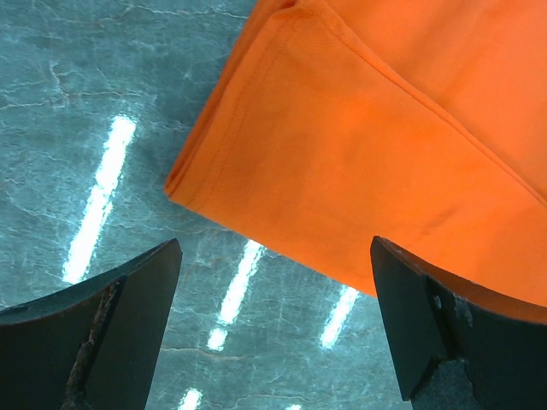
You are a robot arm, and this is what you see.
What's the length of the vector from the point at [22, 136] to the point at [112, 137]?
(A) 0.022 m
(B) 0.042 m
(B)

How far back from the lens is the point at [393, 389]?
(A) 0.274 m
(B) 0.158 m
(A)

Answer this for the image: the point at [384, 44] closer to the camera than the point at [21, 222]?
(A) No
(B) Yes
(A)

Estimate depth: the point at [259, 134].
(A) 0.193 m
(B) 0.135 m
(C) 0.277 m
(A)

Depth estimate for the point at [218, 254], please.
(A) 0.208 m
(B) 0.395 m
(A)

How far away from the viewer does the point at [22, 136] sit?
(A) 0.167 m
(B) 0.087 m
(A)

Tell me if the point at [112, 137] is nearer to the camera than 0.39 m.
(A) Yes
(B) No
(A)

